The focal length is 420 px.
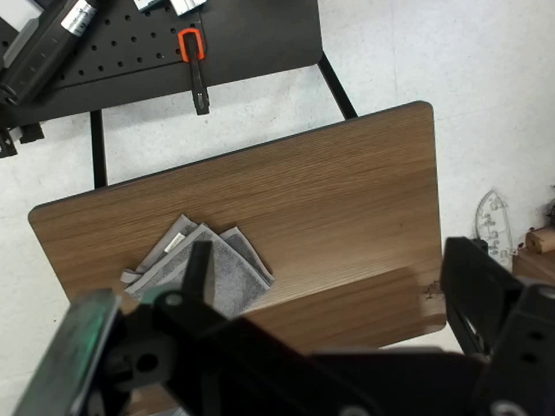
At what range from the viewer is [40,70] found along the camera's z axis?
49.1cm

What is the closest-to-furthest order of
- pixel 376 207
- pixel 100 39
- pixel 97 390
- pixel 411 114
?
pixel 97 390
pixel 100 39
pixel 411 114
pixel 376 207

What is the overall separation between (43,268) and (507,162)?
157.3cm

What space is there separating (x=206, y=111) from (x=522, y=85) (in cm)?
120.0

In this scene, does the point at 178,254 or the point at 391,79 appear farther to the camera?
the point at 391,79

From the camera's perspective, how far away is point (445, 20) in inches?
49.42

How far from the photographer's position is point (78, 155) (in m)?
1.238

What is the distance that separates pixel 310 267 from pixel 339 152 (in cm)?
20.6

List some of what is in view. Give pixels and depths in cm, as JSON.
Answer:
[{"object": "table", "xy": [328, 174], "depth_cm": 66.8}, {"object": "black bench", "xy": [258, 34], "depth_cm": 56.7}, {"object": "cloth", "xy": [229, 271], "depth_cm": 69.0}]

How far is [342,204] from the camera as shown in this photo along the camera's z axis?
69.4cm

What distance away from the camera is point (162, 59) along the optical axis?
552 mm

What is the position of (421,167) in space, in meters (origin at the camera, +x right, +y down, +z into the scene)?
(0.230, -0.066, 0.694)

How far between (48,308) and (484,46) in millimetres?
1614

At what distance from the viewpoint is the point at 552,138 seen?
4.790ft

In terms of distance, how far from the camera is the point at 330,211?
69.5 centimetres

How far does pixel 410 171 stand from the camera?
27.28 inches

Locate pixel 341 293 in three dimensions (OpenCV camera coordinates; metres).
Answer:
(0.114, 0.154, 0.766)

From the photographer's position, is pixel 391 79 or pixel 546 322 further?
pixel 391 79
